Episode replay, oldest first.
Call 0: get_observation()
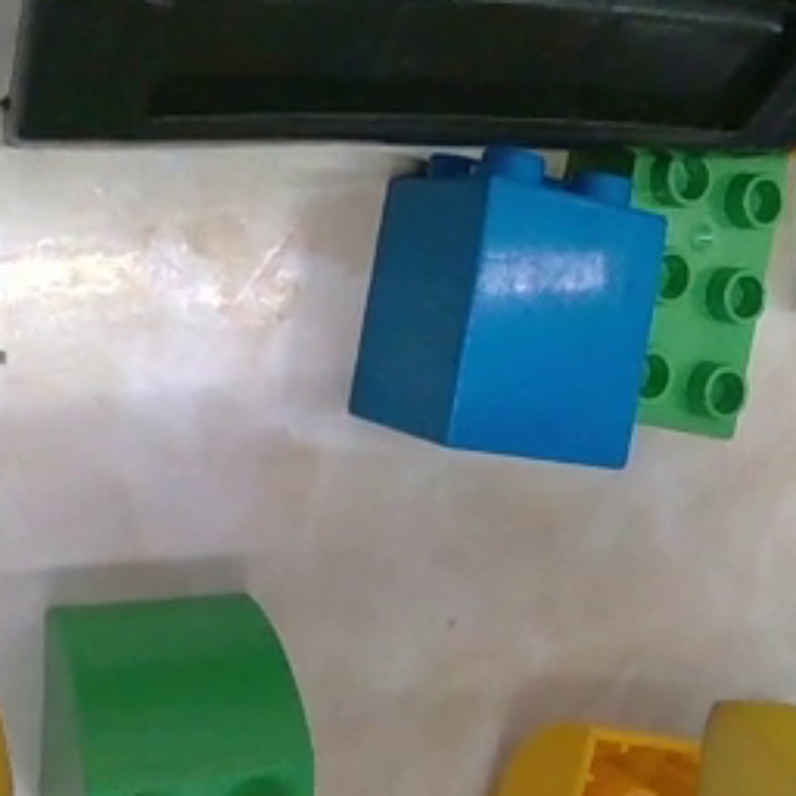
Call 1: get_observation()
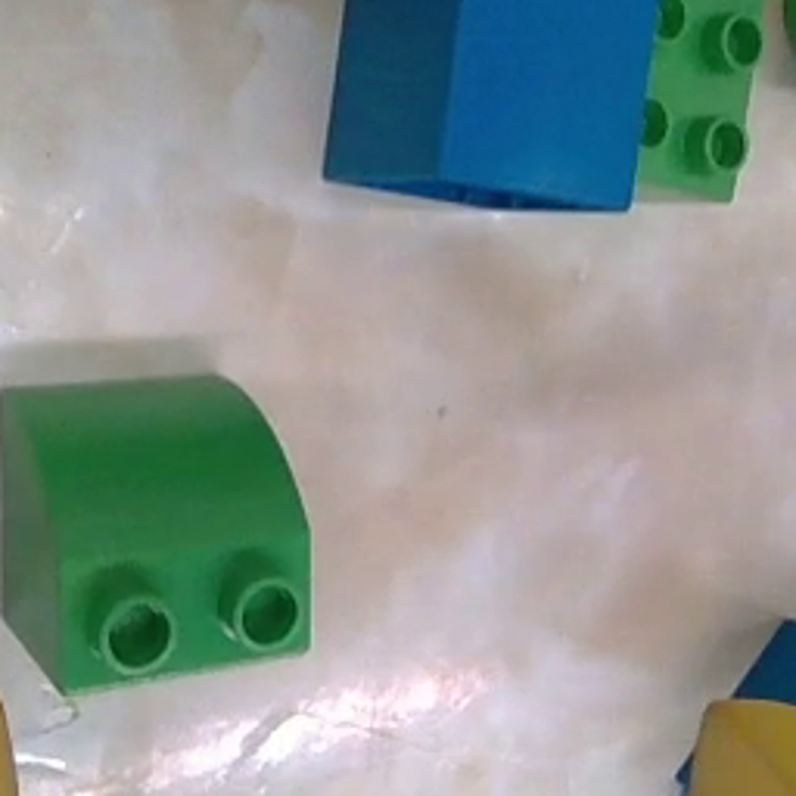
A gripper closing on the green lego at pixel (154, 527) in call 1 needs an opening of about 0.04 meters.
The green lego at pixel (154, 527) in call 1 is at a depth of 0.14 meters.
